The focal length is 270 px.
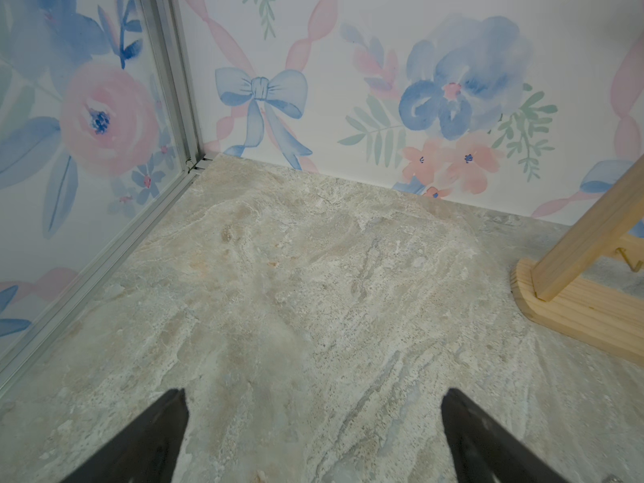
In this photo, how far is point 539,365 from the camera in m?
0.266

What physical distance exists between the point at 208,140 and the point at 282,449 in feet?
1.461

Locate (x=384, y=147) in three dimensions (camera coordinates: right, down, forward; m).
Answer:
(0.097, -0.139, 0.431)

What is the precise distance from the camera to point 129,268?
27.9cm

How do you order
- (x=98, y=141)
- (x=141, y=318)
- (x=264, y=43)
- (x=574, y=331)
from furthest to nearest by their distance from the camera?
(x=264, y=43) > (x=98, y=141) > (x=574, y=331) > (x=141, y=318)

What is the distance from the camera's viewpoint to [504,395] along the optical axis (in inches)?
9.50

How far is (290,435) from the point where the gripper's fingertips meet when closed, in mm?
137

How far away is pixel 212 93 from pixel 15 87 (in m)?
0.232

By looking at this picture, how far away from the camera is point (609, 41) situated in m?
0.320

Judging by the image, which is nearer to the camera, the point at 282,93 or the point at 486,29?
the point at 486,29

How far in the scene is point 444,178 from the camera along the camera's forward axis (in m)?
0.448

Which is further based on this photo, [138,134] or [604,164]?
[604,164]

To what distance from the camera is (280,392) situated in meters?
0.219

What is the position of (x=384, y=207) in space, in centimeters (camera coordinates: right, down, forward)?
(9.2, -4.6, 40.5)

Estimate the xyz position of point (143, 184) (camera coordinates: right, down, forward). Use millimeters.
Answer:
(-268, -79, 397)

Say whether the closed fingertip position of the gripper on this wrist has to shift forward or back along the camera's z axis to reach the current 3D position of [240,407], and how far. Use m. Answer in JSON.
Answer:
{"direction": "forward", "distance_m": 0.114}

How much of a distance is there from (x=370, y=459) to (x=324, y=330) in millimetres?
100

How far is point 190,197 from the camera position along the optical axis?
0.367 metres

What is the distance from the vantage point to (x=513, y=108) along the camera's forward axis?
1.225 feet

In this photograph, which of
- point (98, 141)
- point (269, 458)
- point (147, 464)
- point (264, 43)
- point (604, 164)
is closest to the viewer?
point (147, 464)

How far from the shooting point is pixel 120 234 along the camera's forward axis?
1.196ft

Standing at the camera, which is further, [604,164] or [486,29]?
[604,164]

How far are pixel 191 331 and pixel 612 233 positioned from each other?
15.38 inches

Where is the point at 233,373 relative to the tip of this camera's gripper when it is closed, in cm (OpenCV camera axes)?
(-7.3, 5.2, 13.0)

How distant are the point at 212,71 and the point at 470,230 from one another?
435 mm

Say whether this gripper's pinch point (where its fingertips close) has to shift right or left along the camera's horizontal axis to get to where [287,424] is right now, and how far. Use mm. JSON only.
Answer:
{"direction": "left", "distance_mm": 24}

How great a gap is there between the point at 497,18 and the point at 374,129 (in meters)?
0.176
